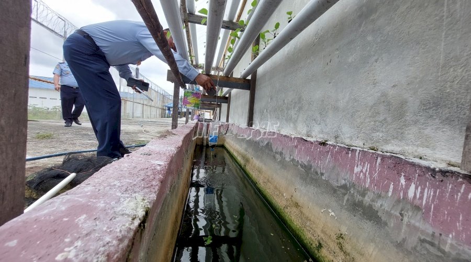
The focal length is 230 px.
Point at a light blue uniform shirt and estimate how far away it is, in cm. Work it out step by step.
Location: (131, 46)
Endpoints: (82, 27), (198, 72)
Apparent size = √((198 - 82)² + (72 - 27)²) = 124 px
Physical size ≈ 94.2 cm
Distance from the camera = focal length · physical size / apparent size = 230 · 94.2 / 124 = 174.7 cm
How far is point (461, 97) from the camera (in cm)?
88.7
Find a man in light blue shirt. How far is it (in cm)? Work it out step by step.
Location: (99, 78)
Endpoints: (98, 154), (123, 20)
Apparent size = √((123 - 98)² + (154 - 20)²) = 136 px
Physical size ≈ 101.6 cm
Distance from the camera = focal length · physical size / apparent size = 230 · 101.6 / 136 = 171.8 cm
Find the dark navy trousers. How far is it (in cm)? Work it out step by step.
Location: (96, 91)
Endpoints: (76, 33), (118, 156)
Apparent size = √((118 - 76)² + (156 - 33)²) = 130 px
Physical size ≈ 95.8 cm
Distance from the camera = focal length · physical size / apparent size = 230 · 95.8 / 130 = 169.5 cm
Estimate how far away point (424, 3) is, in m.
1.018
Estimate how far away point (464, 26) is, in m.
0.894
